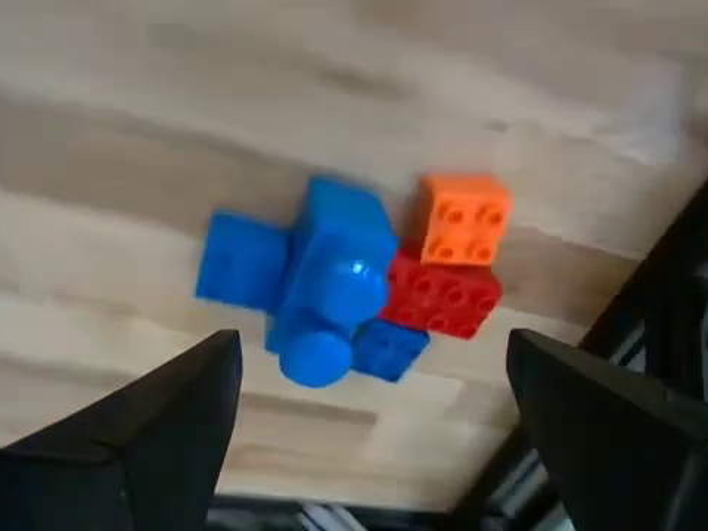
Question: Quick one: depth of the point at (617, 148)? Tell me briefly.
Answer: 0.210m from the camera.

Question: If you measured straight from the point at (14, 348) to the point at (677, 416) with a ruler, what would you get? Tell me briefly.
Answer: Approximately 0.261m.

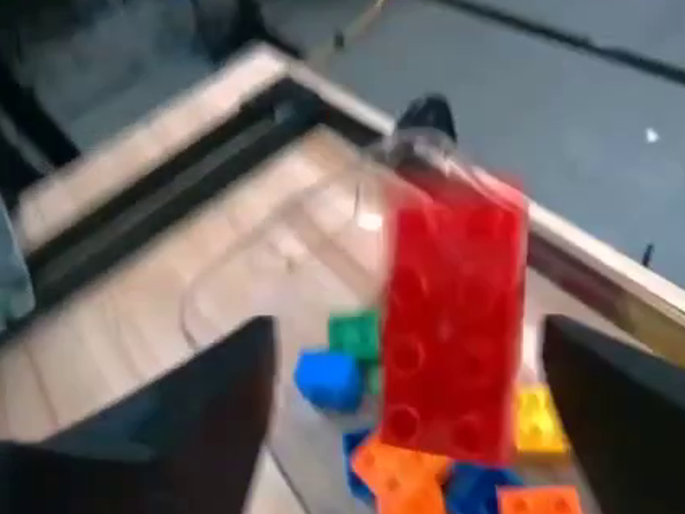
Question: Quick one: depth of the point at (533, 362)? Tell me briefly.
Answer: 0.304m from the camera.

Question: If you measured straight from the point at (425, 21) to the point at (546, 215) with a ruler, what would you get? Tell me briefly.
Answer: Approximately 2.172m.

